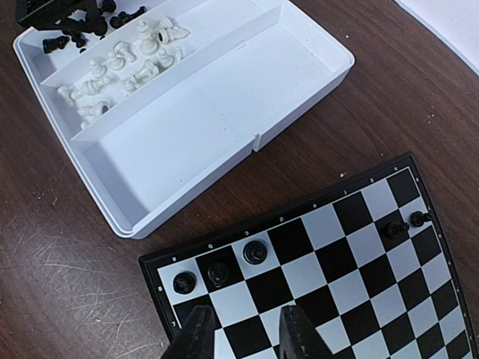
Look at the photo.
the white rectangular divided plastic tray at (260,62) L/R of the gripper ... right
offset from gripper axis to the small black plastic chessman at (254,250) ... 0.8 centimeters right, 7.6 centimeters down
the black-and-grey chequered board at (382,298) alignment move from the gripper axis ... 12.4 centimeters right, 12.2 centimeters down
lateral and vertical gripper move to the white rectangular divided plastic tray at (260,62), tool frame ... 1.7 centimeters right, 5.5 centimeters up
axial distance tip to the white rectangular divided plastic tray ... 26.4 centimeters
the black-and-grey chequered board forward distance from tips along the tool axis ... 10.1 centimeters
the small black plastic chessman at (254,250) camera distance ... 23.7 centimeters
